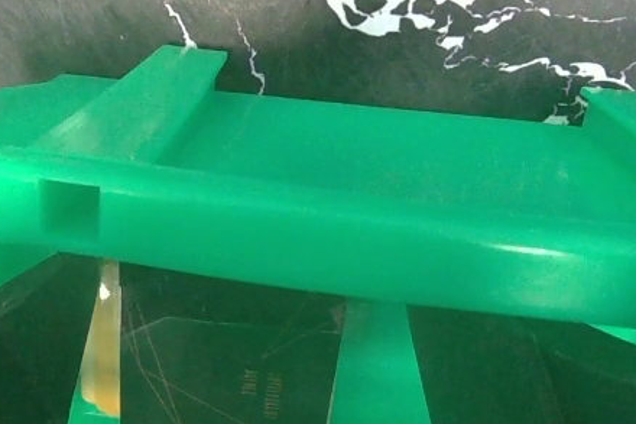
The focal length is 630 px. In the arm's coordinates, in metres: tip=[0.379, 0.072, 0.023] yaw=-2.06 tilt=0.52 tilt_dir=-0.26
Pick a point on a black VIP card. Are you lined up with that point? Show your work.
Black VIP card: at (227, 342)
Spot straight below the gripper: (253, 242)
Gap right in the image ≈ -0.005 m
Gap up in the image ≈ -0.018 m
Image right, in the arm's axes = (cos(yaw), sin(yaw)) = (cos(-2.06), sin(-2.06)) = (-0.470, -0.883)
Image up, in the arm's axes = (-sin(yaw), cos(yaw)) = (0.883, -0.470)
Move = gap right × image right + gap up × image up = -0.005 × (-0.470, -0.883) + (-0.018) × (0.883, -0.470) = (-0.014, 0.013) m
Target = tip + move = (0.379, 0.072) + (-0.014, 0.013) = (0.365, 0.085) m
Length of the move = √((-0.014)² + 0.013²) = 0.019 m
Lined up (within 0.02 m)? 0.019 < 0.02, so yes
